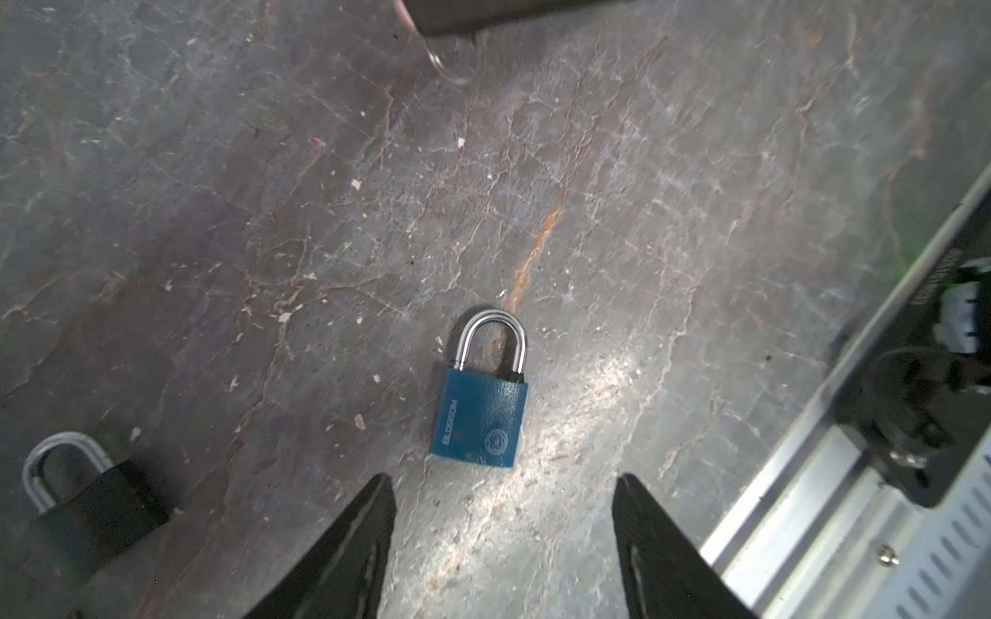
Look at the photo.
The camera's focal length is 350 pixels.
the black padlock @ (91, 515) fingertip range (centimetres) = 16
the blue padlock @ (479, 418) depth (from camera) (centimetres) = 15
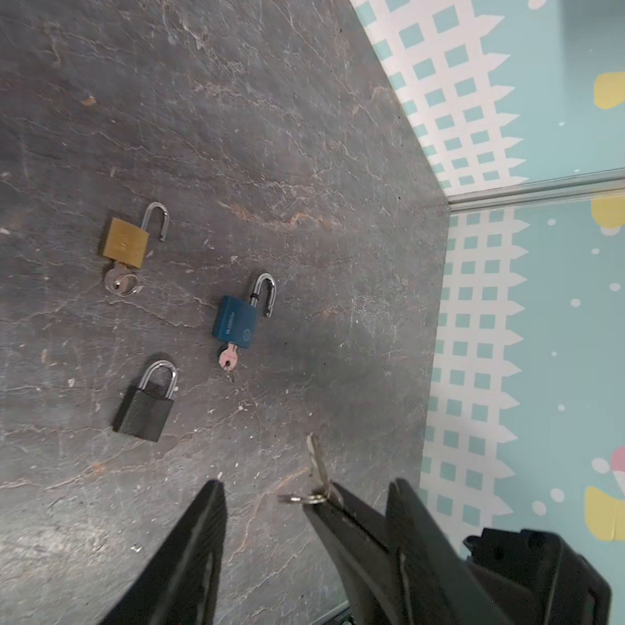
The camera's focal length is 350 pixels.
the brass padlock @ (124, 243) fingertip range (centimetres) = 19
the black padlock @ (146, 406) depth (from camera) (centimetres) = 24
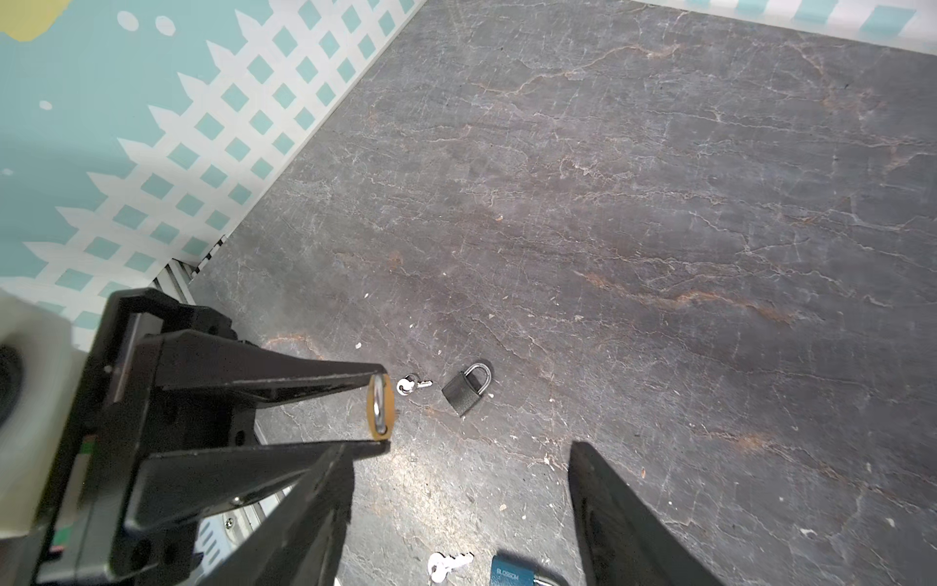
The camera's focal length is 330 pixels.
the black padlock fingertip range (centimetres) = 24
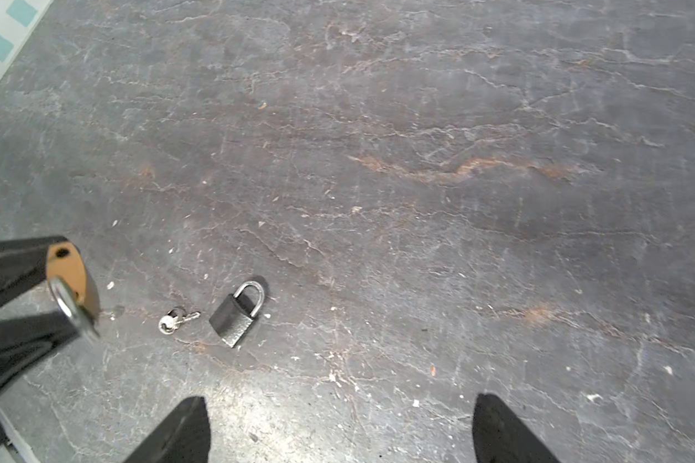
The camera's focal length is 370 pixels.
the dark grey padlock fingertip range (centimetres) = 23
